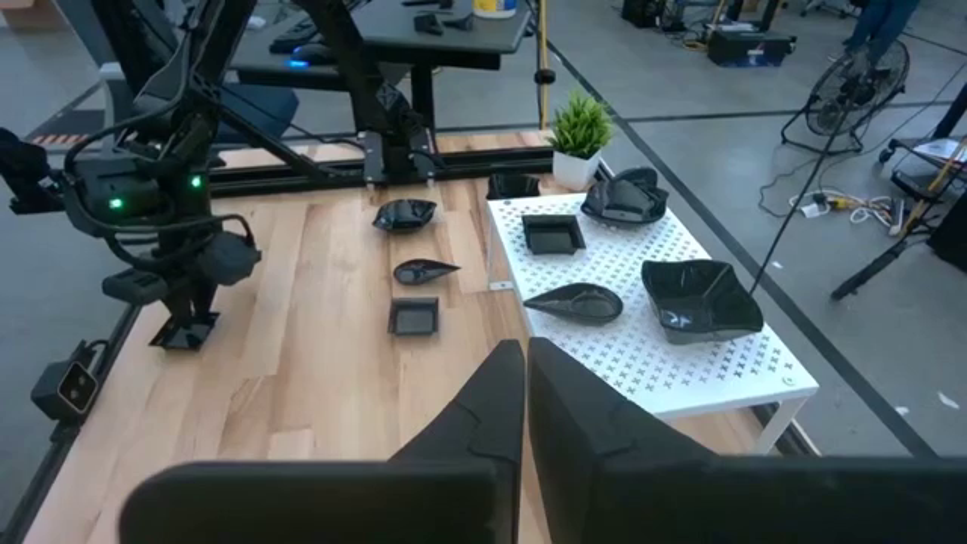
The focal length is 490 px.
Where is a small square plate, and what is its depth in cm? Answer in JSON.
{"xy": [414, 312], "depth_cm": 63.7}
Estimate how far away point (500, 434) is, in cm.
6.3
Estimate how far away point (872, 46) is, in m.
2.697
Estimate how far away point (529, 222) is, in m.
0.552
